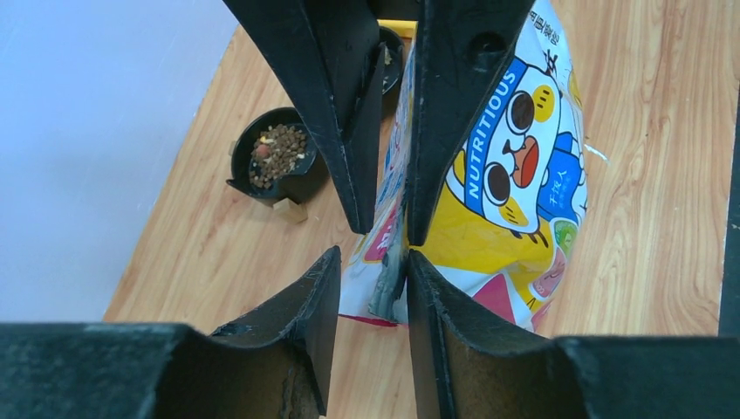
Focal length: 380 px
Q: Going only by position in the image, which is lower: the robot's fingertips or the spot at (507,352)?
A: the spot at (507,352)
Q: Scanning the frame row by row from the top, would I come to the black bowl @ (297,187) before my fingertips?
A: yes
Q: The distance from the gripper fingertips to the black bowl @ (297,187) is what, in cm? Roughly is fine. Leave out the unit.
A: 32
